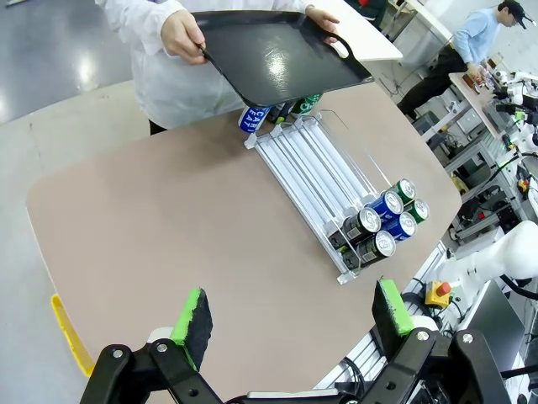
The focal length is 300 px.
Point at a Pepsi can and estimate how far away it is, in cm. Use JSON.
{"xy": [389, 205], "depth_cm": 57.8}
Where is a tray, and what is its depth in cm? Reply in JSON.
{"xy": [273, 56], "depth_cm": 55.5}
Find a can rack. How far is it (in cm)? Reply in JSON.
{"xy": [328, 187], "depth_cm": 72.4}
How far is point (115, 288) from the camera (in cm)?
45.2
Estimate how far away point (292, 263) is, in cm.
60.7
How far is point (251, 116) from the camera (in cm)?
65.0
